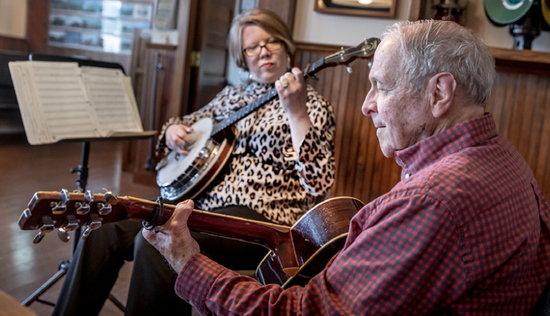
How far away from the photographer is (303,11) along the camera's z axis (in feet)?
8.05

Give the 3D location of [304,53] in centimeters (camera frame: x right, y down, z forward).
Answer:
(14, -48, 242)

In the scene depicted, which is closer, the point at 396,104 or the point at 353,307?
the point at 353,307

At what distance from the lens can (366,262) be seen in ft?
2.71

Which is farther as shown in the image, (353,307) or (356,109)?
(356,109)

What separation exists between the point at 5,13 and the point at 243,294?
6136 millimetres

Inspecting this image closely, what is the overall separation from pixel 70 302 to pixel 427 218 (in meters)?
1.20

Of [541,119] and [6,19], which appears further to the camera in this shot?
[6,19]

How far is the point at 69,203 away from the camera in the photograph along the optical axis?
0.92 meters

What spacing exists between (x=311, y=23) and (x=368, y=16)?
27 cm

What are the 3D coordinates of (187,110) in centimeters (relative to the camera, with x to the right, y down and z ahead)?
(-71, -38, 423)

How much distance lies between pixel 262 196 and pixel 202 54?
2700mm

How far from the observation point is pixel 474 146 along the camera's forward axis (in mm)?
904

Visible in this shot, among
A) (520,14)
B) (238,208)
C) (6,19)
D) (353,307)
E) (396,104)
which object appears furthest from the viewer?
(6,19)

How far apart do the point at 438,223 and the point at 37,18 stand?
665cm

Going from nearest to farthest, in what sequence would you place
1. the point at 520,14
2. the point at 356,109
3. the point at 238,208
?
the point at 238,208 < the point at 520,14 < the point at 356,109

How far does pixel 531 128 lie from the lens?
2160 millimetres

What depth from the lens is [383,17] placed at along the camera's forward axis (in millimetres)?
2312

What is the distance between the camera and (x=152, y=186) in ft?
13.7

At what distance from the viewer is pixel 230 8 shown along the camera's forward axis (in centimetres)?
481

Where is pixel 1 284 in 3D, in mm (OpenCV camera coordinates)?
(-1148, 531, 2199)

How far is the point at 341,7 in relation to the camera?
2.36 meters

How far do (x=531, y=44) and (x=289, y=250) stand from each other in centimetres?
145
